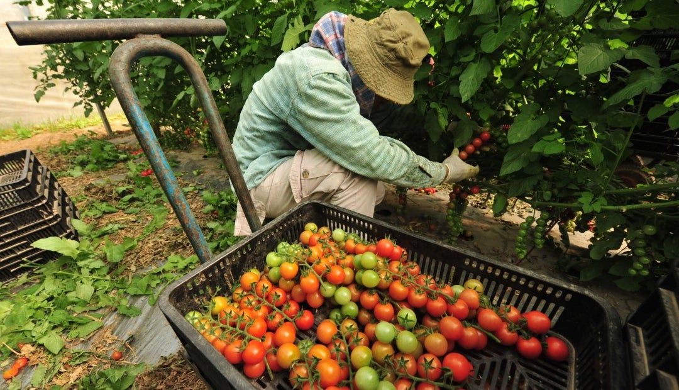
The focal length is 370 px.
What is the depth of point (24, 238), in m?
1.496
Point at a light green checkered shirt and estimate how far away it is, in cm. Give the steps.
Position in the image: (320, 124)
Edge pixels: (248, 98), (444, 173)
Apparent size = √((444 - 248)² + (173 - 98)²) = 210 px
Real size ≈ 65.7 cm
Depth = focal length × real size / apparent size = 370 × 65.7 / 210 = 115.8 cm
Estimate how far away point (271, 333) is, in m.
0.892
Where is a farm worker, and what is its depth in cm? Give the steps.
Position in the image: (334, 119)
Edge pixels: (236, 233), (417, 23)
Apparent size = √((417 - 236)² + (233 - 23)²) = 277 px
Real size ≈ 87.2 cm
Depth = focal length × real size / apparent size = 370 × 87.2 / 277 = 116.5 cm
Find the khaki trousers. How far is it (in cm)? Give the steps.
Position in the image: (311, 187)
Edge pixels: (239, 203), (383, 184)
Apparent size = √((383 - 239)² + (203 - 184)²) = 145 px
Real size ≈ 50.1 cm
Depth = focal length × real size / apparent size = 370 × 50.1 / 145 = 127.8 cm
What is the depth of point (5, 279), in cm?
148.5
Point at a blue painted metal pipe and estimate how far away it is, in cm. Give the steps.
Position in the image: (151, 139)
Edge pixels: (135, 39), (210, 255)
Apparent size = √((210 - 135)² + (255 - 39)²) = 229 px
Real size ≈ 49.6 cm
Depth = focal length × real size / apparent size = 370 × 49.6 / 229 = 80.1 cm
